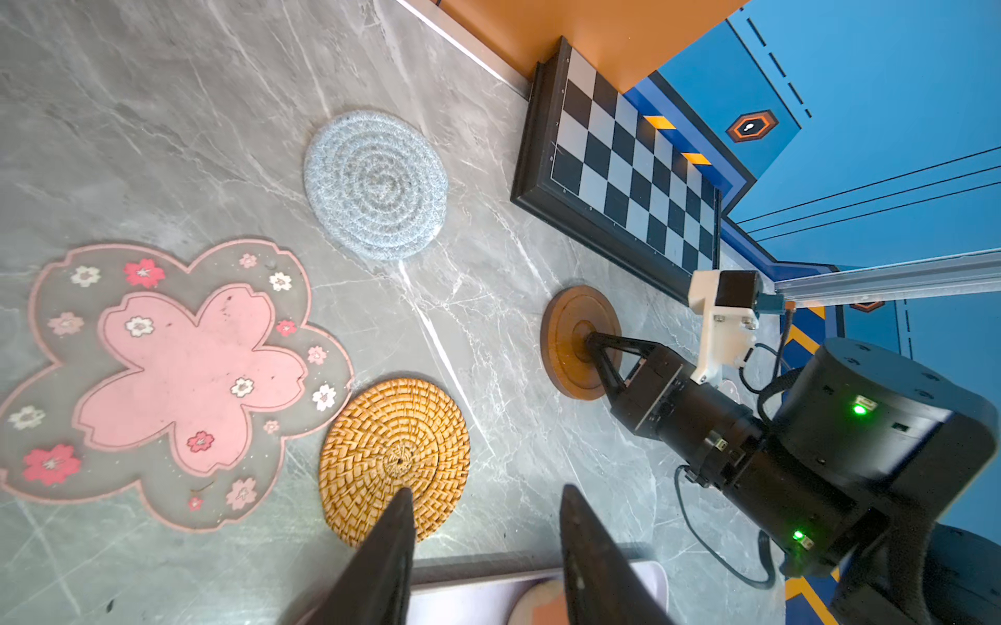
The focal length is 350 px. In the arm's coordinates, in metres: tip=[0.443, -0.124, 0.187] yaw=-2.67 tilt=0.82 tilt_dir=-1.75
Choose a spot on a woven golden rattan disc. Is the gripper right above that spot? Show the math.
Woven golden rattan disc: at (398, 439)
Spot straight below the gripper: (344, 425)
Error right in the image ≈ 0.036 m
Error up in the image ≈ -0.011 m
Image right, in the arm's axes = (cos(yaw), sin(yaw)) = (cos(-2.67), sin(-2.67)) = (-0.891, -0.454)
Image up, in the arm's axes = (-sin(yaw), cos(yaw)) = (0.454, -0.891)
Move = error right × image right + error up × image up = 0.036 × (-0.891, -0.454) + (-0.011) × (0.454, -0.891) = (-0.037, -0.007) m
Goal = tip + move = (0.443, -0.124) + (-0.037, -0.007) = (0.406, -0.131) m
Length of the move = √((-0.037)² + (-0.007)²) = 0.038 m
Lined up (within 0.02 m)? 0.038 ≥ 0.02, so no
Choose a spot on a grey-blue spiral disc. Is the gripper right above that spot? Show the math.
Grey-blue spiral disc: at (373, 176)
Spot straight below the gripper: (344, 425)
Error right in the image ≈ 0.010 m
Error up in the image ≈ 0.165 m
Image right, in the arm's axes = (cos(yaw), sin(yaw)) = (cos(-2.67), sin(-2.67)) = (-0.891, -0.454)
Image up, in the arm's axes = (-sin(yaw), cos(yaw)) = (0.454, -0.891)
Move = error right × image right + error up × image up = 0.010 × (-0.891, -0.454) + 0.165 × (0.454, -0.891) = (0.066, -0.152) m
Goal = tip + move = (0.443, -0.124) + (0.066, -0.152) = (0.509, -0.276) m
Length of the move = √(0.066² + (-0.152)²) = 0.166 m
Lined up (within 0.02 m)? 0.166 ≥ 0.02, so no
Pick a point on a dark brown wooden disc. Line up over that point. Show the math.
Dark brown wooden disc: at (578, 311)
Spot straight below the gripper: (344, 425)
Error right in the image ≈ 0.216 m
Error up in the image ≈ 0.086 m
Image right, in the arm's axes = (cos(yaw), sin(yaw)) = (cos(-2.67), sin(-2.67)) = (-0.891, -0.454)
Image up, in the arm's axes = (-sin(yaw), cos(yaw)) = (0.454, -0.891)
Move = error right × image right + error up × image up = 0.216 × (-0.891, -0.454) + 0.086 × (0.454, -0.891) = (-0.153, -0.175) m
Goal = tip + move = (0.443, -0.124) + (-0.153, -0.175) = (0.290, -0.299) m
Length of the move = √((-0.153)² + (-0.175)²) = 0.232 m
Lined up before the move (within 0.02 m)? 0.232 ≥ 0.02, so no
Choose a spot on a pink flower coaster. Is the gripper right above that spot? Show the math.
Pink flower coaster: at (193, 367)
Spot straight below the gripper: (344, 425)
Error right in the image ≈ -0.082 m
Error up in the image ≈ 0.036 m
Image right, in the arm's axes = (cos(yaw), sin(yaw)) = (cos(-2.67), sin(-2.67)) = (-0.891, -0.454)
Image up, in the arm's axes = (-sin(yaw), cos(yaw)) = (0.454, -0.891)
Move = error right × image right + error up × image up = -0.082 × (-0.891, -0.454) + 0.036 × (0.454, -0.891) = (0.089, 0.005) m
Goal = tip + move = (0.443, -0.124) + (0.089, 0.005) = (0.532, -0.119) m
Length of the move = √(0.089² + 0.005²) = 0.089 m
Lined up (within 0.02 m)? 0.089 ≥ 0.02, so no
